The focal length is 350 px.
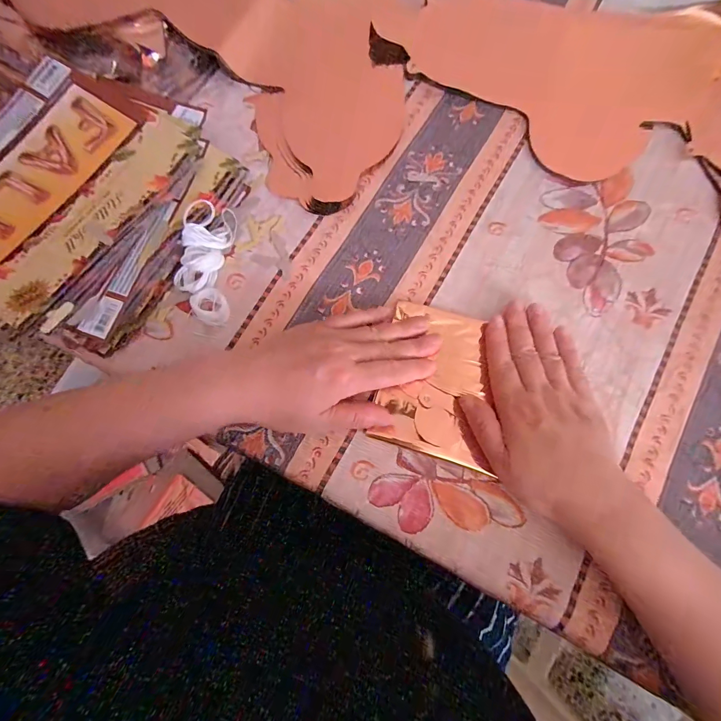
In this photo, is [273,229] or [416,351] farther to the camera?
[273,229]

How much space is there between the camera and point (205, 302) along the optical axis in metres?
0.297

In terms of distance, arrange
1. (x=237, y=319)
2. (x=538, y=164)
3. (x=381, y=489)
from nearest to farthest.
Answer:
(x=381, y=489)
(x=237, y=319)
(x=538, y=164)

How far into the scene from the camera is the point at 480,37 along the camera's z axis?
36.0 cm

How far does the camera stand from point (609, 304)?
29.6 cm

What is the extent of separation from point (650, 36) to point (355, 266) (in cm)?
37.6

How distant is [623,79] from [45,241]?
20.81 inches

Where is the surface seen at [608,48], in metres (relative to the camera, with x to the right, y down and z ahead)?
(0.245, -0.308, 0.345)

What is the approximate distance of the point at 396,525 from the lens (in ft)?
0.850

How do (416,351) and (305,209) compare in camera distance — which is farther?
(305,209)

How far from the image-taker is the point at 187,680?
0.327 metres

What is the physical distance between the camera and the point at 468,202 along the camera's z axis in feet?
1.062

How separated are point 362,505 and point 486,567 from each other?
9.8 centimetres

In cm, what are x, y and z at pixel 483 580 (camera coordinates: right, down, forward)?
(8.8, 15.6, 24.9)

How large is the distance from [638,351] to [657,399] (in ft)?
0.129

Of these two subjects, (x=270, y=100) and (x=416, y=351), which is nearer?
(x=416, y=351)

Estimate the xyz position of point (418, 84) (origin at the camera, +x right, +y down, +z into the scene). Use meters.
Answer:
(0.059, -0.281, 0.355)

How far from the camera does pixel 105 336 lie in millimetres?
272

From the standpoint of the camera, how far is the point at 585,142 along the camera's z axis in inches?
13.03

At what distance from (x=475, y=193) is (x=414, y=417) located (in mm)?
216

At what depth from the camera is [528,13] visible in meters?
0.367

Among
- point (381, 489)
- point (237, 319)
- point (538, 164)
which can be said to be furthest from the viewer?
point (538, 164)

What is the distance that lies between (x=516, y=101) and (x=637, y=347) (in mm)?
263
